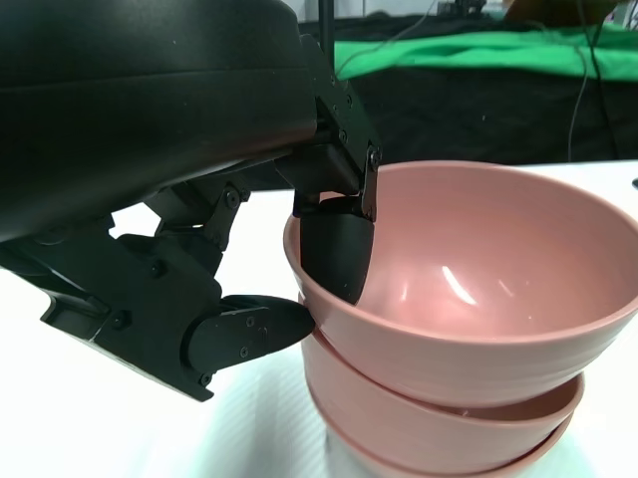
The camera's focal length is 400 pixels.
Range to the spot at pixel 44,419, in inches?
Somewhere near 8.6 in.
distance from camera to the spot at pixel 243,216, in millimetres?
It's 417 mm away.
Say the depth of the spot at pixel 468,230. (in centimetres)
Looks like 19.3 cm.
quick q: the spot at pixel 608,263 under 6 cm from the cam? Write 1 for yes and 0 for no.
0
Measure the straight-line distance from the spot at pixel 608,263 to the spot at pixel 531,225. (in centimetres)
About 4.0 cm.
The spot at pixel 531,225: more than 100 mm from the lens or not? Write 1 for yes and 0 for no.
1
